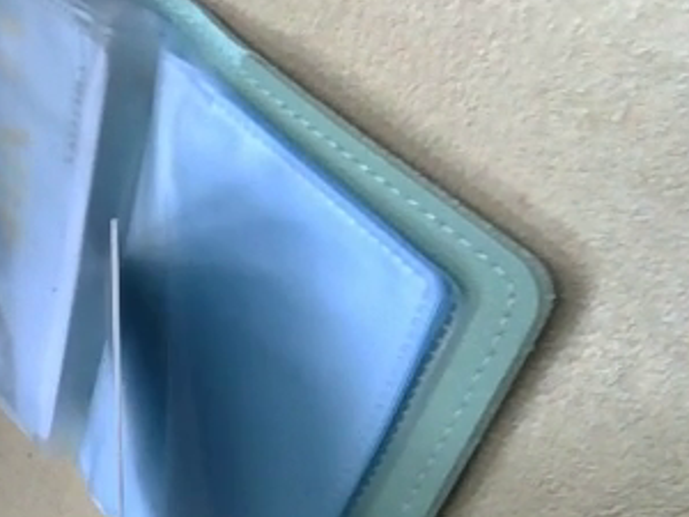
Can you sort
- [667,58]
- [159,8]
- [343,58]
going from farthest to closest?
[159,8] → [343,58] → [667,58]

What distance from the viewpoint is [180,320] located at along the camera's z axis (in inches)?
6.51

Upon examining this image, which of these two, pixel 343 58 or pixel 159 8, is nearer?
pixel 343 58

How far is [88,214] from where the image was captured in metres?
0.171

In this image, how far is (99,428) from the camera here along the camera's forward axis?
19.0 centimetres

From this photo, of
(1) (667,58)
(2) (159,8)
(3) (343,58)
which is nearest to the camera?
(1) (667,58)

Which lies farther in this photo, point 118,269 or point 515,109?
point 118,269

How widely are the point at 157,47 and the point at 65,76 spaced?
17 mm

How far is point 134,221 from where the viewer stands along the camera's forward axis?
0.171 metres

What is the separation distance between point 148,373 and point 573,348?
81 mm

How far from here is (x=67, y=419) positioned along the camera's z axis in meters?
0.194

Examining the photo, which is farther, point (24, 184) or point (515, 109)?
point (24, 184)

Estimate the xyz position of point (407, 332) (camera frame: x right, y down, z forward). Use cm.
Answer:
(0.7, 0.9, 12.9)

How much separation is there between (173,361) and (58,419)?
0.130 feet

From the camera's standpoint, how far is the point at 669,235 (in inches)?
4.45

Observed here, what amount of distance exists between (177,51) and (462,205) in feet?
0.189

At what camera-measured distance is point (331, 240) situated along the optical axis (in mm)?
137

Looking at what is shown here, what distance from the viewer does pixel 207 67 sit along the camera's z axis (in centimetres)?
15.4

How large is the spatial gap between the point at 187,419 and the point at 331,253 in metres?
0.049

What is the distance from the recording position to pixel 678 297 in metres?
0.113

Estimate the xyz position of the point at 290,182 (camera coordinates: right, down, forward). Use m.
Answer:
(-0.008, -0.010, 0.141)

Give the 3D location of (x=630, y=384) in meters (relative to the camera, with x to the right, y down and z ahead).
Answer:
(0.031, 0.014, 0.118)
